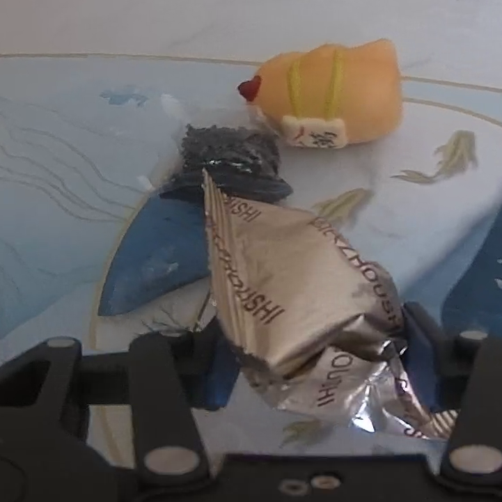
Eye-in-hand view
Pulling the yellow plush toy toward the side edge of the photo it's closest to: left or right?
Right
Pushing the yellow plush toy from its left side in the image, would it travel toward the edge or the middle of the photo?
The edge
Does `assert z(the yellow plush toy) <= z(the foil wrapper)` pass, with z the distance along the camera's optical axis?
No
